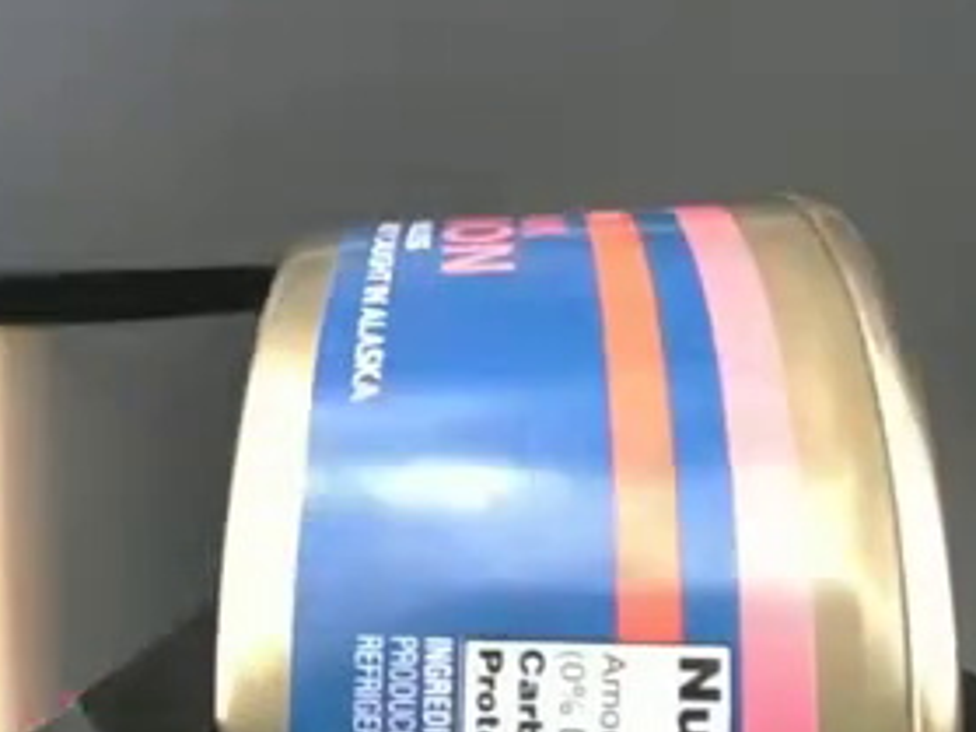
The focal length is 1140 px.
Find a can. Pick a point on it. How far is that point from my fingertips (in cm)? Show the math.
Where the fingertips would meet: at (509, 635), depth ~ 11.0 cm
Can: at (585, 621), depth ~ 7.1 cm
Forward = object depth - fingertip depth = 7.1 - 11.0 = -3.9 cm
Right of the fingertips ~ 0.1 cm
Down from the fingertips ~ -0.8 cm
Distance = sqrt(forward**2 + right**2 + down**2) = sqrt((-3.9)**2 + 0.1**2 + (-0.8)**2) = 4.0 cm
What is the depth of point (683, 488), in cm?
7.3
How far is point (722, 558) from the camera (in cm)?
7.1
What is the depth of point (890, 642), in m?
0.07
